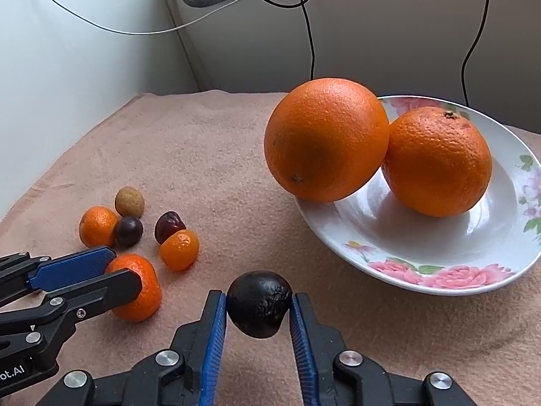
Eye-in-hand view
If you cut the photo in half but wanted to keep the part of the flowered plate at (440, 275), which half would you keep, left or right?
Right
Which side edge of the image is the flowered plate at (440, 275) not close to, left or right?
Left
